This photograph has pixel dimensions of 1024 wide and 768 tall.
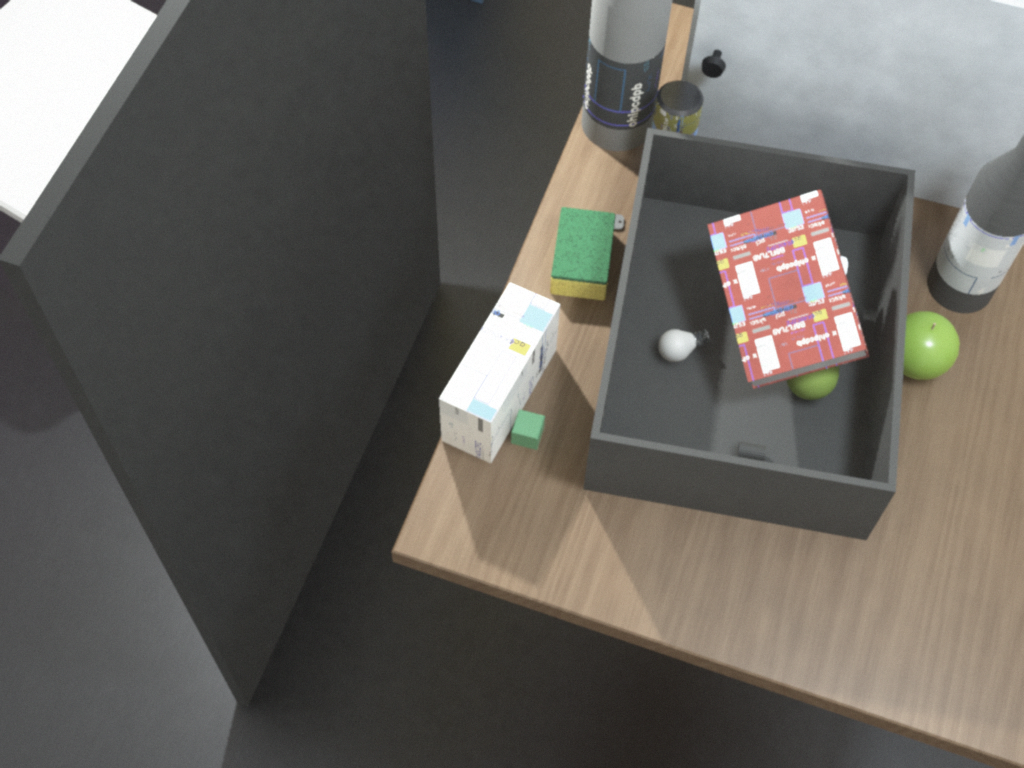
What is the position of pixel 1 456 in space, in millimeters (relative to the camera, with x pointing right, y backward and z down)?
(-899, -2445, 128)

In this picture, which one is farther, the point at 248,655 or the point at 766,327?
the point at 248,655

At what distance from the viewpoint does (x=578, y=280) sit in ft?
5.123

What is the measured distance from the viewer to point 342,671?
2.264 metres

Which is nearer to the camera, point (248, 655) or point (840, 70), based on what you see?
point (840, 70)

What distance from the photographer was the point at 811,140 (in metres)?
1.640

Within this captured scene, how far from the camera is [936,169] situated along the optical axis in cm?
161.8

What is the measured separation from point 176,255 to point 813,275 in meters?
0.660

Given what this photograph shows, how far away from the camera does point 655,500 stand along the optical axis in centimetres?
146.4

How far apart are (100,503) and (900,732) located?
151.1 cm

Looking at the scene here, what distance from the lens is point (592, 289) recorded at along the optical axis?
61.95 inches

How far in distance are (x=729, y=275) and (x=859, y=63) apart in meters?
0.281

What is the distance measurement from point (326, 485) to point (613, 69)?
0.976 meters

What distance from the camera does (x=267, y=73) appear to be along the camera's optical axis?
1.520 m

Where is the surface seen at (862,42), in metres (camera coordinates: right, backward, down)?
(0.376, -1.488, -0.366)

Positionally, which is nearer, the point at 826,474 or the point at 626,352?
the point at 826,474

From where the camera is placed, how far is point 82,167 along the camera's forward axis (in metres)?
1.193

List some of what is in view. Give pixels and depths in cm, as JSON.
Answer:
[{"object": "book", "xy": [787, 290], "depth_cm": 144.9}, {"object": "sponge", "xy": [582, 253], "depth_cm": 157.7}]
